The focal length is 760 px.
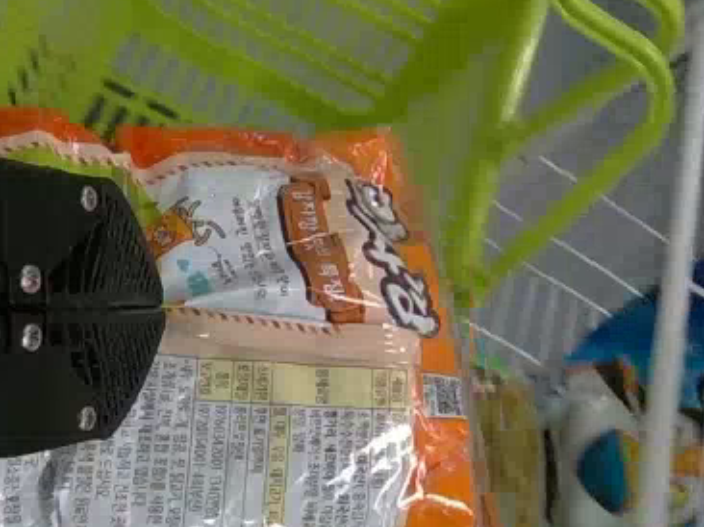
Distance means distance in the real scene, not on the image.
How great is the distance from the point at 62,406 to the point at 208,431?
39 mm

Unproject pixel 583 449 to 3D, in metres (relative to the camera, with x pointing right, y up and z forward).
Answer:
(0.156, -0.125, 0.494)

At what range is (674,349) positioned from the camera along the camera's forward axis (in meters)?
0.314

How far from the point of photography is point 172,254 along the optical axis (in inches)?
6.76

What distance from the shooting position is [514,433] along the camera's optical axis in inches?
21.45

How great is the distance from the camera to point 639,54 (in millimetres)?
232

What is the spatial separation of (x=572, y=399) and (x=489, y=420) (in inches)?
3.12

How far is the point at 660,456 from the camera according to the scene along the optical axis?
11.31 inches

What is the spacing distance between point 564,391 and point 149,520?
41.1cm

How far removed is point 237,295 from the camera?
17.3 centimetres

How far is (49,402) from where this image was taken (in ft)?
0.435

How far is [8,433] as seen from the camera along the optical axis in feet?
0.414

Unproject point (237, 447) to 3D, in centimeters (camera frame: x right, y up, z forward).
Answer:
(-2.5, -4.0, 16.7)

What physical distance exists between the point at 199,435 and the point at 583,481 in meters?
0.384

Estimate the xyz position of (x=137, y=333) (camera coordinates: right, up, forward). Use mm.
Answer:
(-42, -14, 154)

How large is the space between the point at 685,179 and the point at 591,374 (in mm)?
196

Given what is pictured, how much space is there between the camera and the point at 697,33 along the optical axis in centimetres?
40.8
